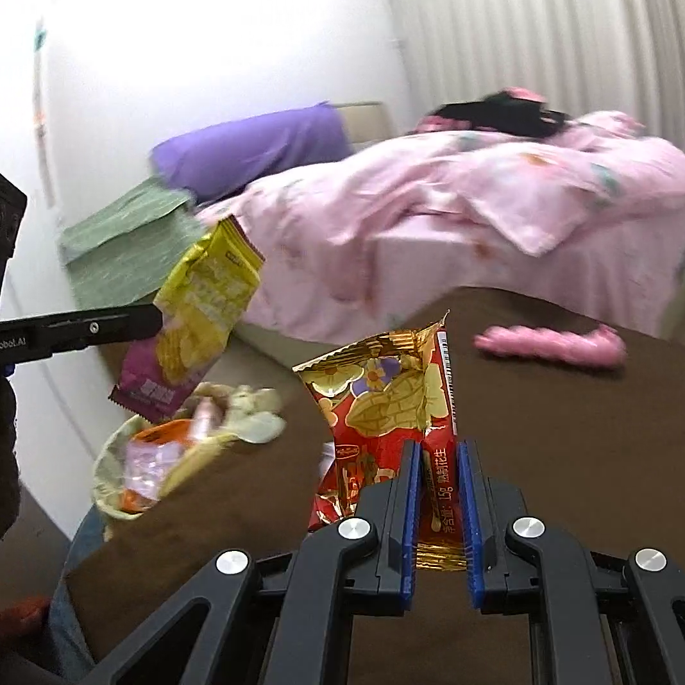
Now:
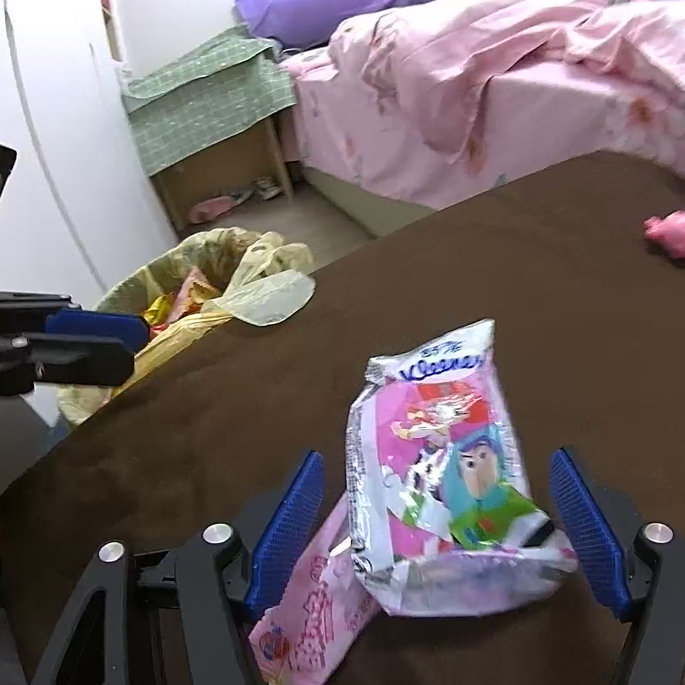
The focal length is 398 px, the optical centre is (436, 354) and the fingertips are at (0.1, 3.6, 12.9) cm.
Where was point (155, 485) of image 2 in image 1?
[216, 538]
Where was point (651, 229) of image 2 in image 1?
[480, 343]
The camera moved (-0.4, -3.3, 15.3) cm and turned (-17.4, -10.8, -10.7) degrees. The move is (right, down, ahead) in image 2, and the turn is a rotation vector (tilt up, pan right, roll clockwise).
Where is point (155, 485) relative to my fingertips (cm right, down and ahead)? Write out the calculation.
In image 1: (216, 538)
Lens distortion: significant, but it mostly cancels in the depth
Without the rotation = (216, 538) rotated by (17.4, 10.8, 10.7) degrees = (302, 367)
Parallax in x = 302 - 155 = 147 px
Pixels from centre = 302 - 436 = -134 px
Depth = (focal length * move right - pixels from centre * move ahead) / parallax = (398 * (-0.4) - (-134) * 15.3) / 147 = (-159.2 - (-2050.2)) / 147 = 1891 / 147 = 12.9 cm
Right of the camera ~ -11.8 cm
Down from the camera ~ 5.5 cm
From the fingertips = (right, down, depth) - fingertips = (-11.8, 5.5, 12.9) - (0.1, 3.6, 12.9) = (-11.9, 1.9, 0.0) cm
Is that point where the fingertips would close? no
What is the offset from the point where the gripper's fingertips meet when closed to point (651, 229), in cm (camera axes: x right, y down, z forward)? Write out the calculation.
In image 1: (480, 343)
Lens distortion: too large to triangulate
Depth by eye ~ 21.5 cm
Right of the camera ~ 13.5 cm
Down from the camera ~ -7.9 cm
From the fingertips = (right, down, depth) - fingertips = (13.5, -7.9, 21.5) - (0.1, 3.6, 12.9) = (13.4, -11.5, 8.6) cm
Is that point where the fingertips would close? no
